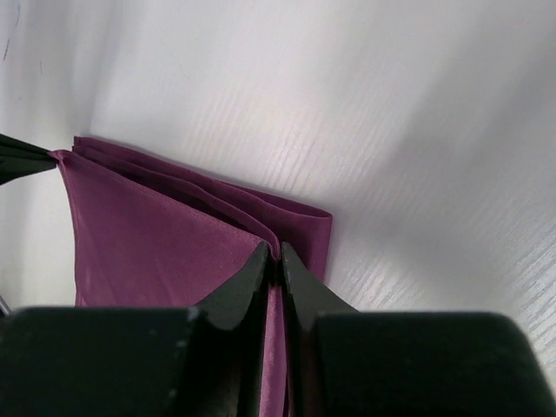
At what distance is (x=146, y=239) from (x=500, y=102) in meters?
0.224

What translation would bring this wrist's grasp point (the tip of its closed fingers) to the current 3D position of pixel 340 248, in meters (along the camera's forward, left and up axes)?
(0.026, -0.034, -0.003)

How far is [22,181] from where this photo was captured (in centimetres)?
35.8

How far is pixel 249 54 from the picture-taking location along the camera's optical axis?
182 millimetres

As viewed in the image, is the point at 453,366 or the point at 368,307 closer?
the point at 453,366

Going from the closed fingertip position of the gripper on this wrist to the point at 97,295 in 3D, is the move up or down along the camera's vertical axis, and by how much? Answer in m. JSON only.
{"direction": "down", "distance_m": 0.062}

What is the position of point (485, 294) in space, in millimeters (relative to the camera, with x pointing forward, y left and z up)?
(143, -88, -37)

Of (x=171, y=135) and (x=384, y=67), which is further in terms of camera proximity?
(x=171, y=135)

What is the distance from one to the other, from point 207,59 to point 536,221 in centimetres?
18.2

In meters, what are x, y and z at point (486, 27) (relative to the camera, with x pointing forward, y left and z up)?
(0.126, -0.078, 0.068)

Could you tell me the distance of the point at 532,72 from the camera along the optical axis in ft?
0.399

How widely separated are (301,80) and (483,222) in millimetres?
106

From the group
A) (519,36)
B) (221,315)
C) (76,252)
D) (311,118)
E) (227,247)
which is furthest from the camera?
(76,252)

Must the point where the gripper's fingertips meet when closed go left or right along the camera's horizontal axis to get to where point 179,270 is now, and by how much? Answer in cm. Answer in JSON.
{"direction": "left", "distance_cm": 6.5}

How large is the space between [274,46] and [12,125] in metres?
0.320

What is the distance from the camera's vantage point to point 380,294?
16.8 cm

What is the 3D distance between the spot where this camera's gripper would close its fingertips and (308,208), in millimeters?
37

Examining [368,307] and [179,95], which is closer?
[368,307]

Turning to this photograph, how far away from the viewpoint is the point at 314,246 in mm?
173

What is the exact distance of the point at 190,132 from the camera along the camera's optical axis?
8.49 inches

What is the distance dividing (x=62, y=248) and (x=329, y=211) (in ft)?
0.967

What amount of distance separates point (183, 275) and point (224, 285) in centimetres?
14.2

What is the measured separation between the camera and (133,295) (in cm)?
27.1

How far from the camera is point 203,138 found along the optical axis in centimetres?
21.1

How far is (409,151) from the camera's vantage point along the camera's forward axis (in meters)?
0.149

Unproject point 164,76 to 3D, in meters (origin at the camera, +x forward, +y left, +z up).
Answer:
(0.218, 0.074, 0.085)

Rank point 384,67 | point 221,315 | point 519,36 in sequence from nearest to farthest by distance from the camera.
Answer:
1. point 221,315
2. point 519,36
3. point 384,67
